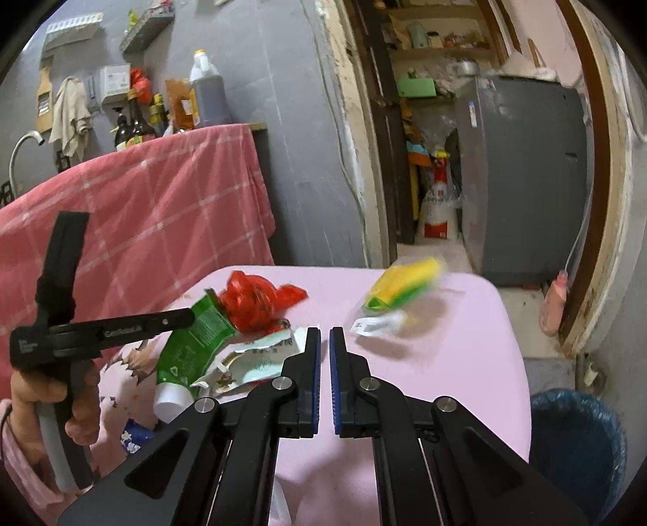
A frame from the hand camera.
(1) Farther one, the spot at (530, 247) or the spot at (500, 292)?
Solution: the spot at (500, 292)
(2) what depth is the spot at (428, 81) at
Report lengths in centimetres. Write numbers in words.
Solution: one hundred ten centimetres
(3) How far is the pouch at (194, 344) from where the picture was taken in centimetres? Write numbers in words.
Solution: nineteen centimetres
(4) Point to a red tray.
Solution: red tray not found
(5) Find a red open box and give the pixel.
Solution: not in frame
